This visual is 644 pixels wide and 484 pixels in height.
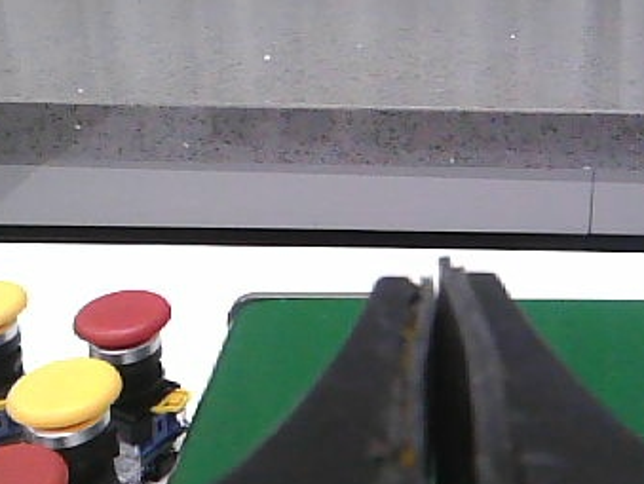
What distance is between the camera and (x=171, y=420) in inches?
16.59

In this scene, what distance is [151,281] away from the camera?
585 millimetres

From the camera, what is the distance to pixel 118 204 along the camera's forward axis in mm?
631

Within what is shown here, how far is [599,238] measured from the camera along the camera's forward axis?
0.593m

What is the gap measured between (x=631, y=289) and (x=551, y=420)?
1.603 ft

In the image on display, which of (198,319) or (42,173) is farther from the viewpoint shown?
(42,173)

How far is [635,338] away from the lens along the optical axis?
0.375m

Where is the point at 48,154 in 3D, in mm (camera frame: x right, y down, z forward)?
(-173, -57, 619)

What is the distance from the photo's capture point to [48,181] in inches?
24.79

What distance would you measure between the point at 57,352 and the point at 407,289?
1.434ft

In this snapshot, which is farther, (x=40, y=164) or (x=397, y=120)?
(x=40, y=164)

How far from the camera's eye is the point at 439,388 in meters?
0.119

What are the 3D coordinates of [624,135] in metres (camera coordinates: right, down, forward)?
(0.183, -0.063, 0.548)

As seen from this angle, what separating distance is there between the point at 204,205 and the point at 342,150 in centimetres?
10.2

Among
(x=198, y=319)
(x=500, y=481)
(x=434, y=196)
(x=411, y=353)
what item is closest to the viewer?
(x=500, y=481)

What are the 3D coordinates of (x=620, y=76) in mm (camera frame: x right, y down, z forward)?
(201, -110, 605)

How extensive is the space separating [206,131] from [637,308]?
11.88 inches

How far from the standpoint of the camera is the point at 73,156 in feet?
2.024

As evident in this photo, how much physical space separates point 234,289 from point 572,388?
1.598 feet

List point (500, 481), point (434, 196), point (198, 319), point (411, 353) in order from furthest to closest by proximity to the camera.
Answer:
point (434, 196) > point (198, 319) > point (411, 353) > point (500, 481)

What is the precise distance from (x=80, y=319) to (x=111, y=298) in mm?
17

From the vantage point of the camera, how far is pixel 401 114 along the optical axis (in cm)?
56.4

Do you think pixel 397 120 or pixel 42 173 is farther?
pixel 42 173
